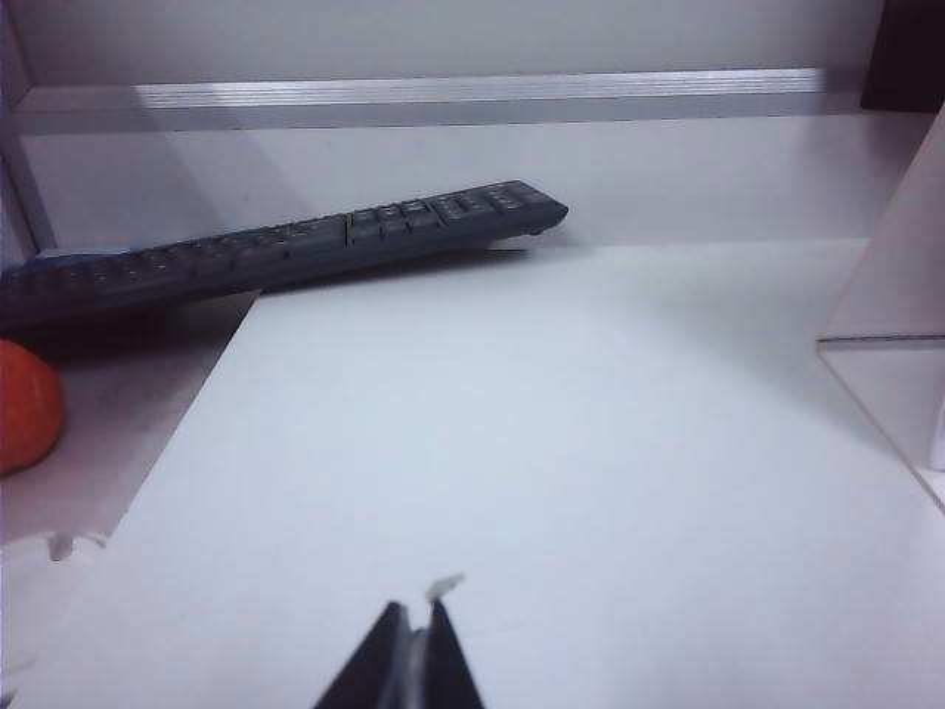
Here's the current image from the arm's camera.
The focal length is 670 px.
The along-axis distance from the fingertips to the dark keyboard near [279, 242] works out to 366 mm.
For alignment with the dark keyboard near [279, 242], the direction of travel is left.
